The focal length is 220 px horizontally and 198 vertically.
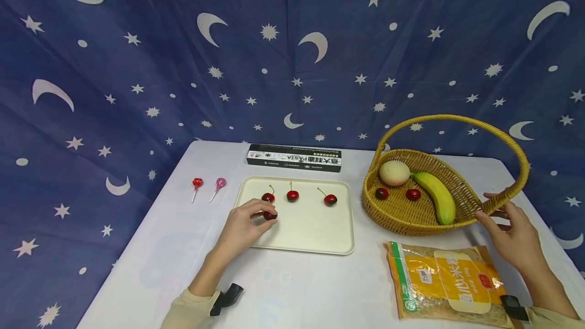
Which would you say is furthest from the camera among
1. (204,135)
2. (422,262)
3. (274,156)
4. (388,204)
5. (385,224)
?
(204,135)

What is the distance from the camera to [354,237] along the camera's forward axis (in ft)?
1.689

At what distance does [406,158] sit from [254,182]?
0.438 meters

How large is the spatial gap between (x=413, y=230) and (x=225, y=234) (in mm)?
397

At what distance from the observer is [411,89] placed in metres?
0.540

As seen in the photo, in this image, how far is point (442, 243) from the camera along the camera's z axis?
1.674 feet

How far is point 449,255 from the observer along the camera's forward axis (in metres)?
0.450

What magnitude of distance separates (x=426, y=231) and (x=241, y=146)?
572mm

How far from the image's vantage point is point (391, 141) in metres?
0.679

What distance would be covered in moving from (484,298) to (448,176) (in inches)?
11.74

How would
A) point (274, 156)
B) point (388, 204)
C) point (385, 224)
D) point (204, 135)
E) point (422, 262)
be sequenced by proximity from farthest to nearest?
point (204, 135) > point (274, 156) > point (388, 204) > point (385, 224) > point (422, 262)

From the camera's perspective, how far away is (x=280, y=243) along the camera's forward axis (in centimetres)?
51.0

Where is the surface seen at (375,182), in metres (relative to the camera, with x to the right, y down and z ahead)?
(0.235, 0.056, 0.621)

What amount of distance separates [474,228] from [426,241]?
131mm

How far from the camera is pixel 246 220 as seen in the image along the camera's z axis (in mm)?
418

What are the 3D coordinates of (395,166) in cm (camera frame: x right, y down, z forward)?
(27.1, 0.5, 57.7)

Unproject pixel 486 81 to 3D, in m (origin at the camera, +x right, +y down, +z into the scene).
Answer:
(0.451, -0.215, 0.509)

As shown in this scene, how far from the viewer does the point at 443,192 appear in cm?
54.3

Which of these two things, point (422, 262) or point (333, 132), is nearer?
point (422, 262)

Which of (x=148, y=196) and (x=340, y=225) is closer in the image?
(x=340, y=225)

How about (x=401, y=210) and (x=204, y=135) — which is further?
(x=204, y=135)

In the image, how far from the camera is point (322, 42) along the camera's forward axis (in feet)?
1.470

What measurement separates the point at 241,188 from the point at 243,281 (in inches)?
9.91
